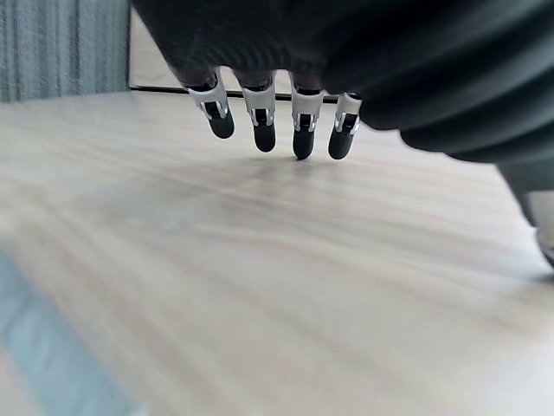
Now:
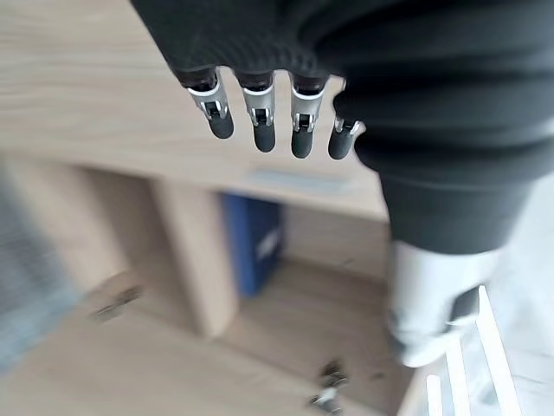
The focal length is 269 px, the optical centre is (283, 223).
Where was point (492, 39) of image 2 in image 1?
on the gripper
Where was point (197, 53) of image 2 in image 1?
on the gripper
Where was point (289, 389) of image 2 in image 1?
out of view
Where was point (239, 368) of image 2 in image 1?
out of view
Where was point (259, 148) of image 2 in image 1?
on the gripper
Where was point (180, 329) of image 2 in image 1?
out of view
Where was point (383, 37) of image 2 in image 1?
on the gripper
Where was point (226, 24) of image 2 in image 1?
on the gripper
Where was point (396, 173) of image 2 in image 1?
on the gripper
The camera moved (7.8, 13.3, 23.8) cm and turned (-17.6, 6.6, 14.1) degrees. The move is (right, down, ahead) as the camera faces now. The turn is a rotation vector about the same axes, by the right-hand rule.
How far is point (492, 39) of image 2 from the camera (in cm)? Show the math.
In image 1: it moves with the camera, so can't triangulate
Depth by eye ≈ 3.9 cm
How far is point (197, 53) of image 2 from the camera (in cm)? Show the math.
In image 1: it moves with the camera, so can't triangulate
Depth by eye ≈ 7.5 cm
